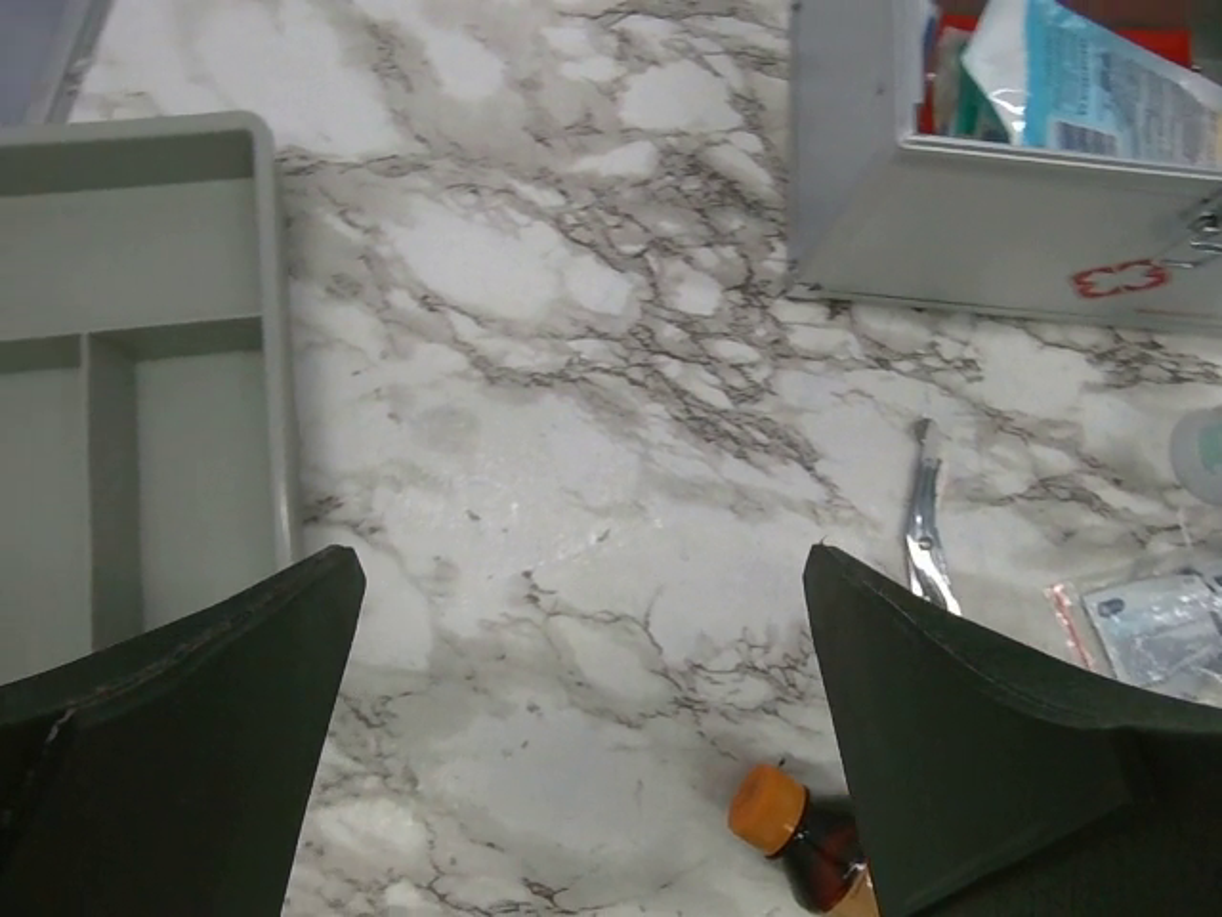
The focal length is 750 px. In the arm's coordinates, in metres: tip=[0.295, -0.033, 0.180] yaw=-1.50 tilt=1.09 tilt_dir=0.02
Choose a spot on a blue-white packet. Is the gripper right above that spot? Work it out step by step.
Blue-white packet: pixel (1066, 85)
Going straight down, the gripper lands at: (563, 599)
Offset right in the image ≈ 0.198 m
Offset up in the image ≈ 0.203 m
Image right, in the arm's axes = (cos(yaw), sin(yaw)) = (cos(-1.50), sin(-1.50)) = (0.071, -0.997)
Image up, in the arm's axes = (-sin(yaw), cos(yaw)) = (0.997, 0.071)
Move = offset right × image right + offset up × image up = 0.198 × (0.071, -0.997) + 0.203 × (0.997, 0.071) = (0.216, -0.183) m
Target = tip + move = (0.295, -0.033) + (0.216, -0.183) = (0.511, -0.216) m
Distance to move = √(0.216² + (-0.183)²) = 0.283 m
Lined up (within 0.02 m)? 0.283 ≥ 0.02, so no
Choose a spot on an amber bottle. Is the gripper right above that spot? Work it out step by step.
Amber bottle: pixel (795, 830)
Going straight down, the gripper lands at: (563, 599)
Offset right in the image ≈ 0.084 m
Offset up in the image ≈ -0.084 m
Image right, in the arm's axes = (cos(yaw), sin(yaw)) = (cos(-1.50), sin(-1.50)) = (0.071, -0.997)
Image up, in the arm's axes = (-sin(yaw), cos(yaw)) = (0.997, 0.071)
Move = offset right × image right + offset up × image up = 0.084 × (0.071, -0.997) + (-0.084) × (0.997, 0.071) = (-0.078, -0.090) m
Target = tip + move = (0.295, -0.033) + (-0.078, -0.090) = (0.217, -0.123) m
Distance to move = √((-0.078)² + (-0.090)²) = 0.119 m
Lined up (within 0.02 m)? 0.119 ≥ 0.02, so no
